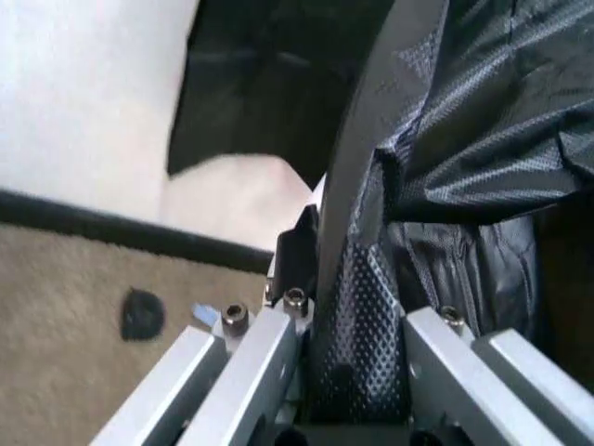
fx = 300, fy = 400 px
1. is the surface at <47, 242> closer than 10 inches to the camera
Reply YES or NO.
NO
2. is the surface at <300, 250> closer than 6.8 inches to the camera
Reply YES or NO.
YES
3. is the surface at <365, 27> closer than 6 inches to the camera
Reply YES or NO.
NO
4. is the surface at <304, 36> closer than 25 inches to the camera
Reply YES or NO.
YES
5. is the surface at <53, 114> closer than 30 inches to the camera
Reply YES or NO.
YES
